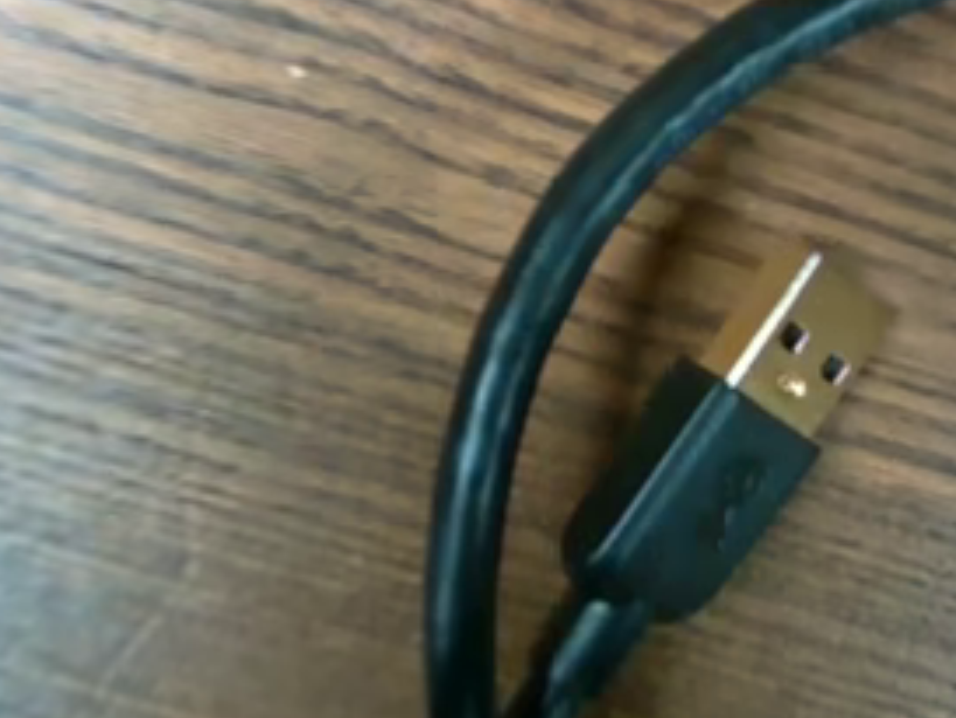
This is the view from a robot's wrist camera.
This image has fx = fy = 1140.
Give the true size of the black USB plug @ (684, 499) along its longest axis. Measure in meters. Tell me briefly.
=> A ruler laid along the black USB plug @ (684, 499) would read about 0.034 m.
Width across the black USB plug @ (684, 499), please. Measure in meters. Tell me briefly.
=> The real-world width of the black USB plug @ (684, 499) is close to 0.014 m.
